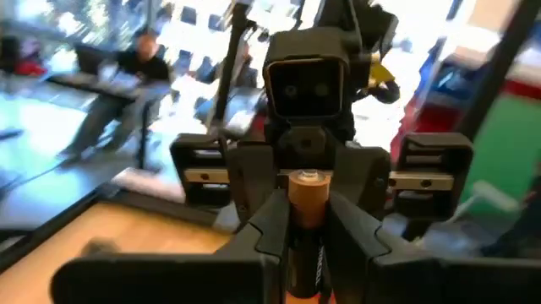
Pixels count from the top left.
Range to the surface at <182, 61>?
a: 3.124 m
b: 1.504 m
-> a: 3.124 m
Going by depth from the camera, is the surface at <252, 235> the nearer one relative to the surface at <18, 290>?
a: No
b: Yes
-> b: Yes
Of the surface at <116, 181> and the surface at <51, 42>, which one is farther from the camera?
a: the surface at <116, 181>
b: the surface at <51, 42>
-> b: the surface at <51, 42>
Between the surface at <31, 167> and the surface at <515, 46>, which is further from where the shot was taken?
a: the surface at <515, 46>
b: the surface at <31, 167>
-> b: the surface at <31, 167>
